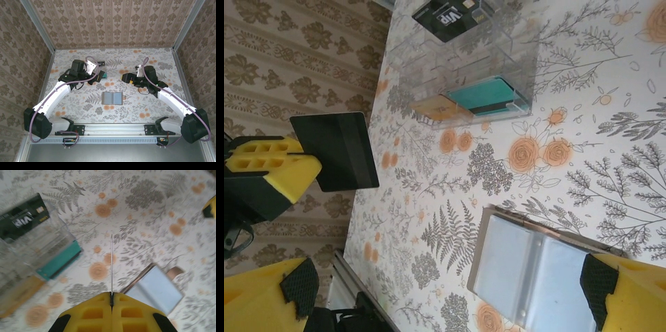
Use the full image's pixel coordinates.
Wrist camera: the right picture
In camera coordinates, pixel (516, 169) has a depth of 31.0 cm.
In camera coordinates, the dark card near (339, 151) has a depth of 22.1 cm.
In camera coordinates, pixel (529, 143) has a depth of 30.3 cm.
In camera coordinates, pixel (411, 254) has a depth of 45.4 cm.
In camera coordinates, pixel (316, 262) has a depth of 72.3 cm.
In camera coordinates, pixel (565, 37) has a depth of 28.8 cm.
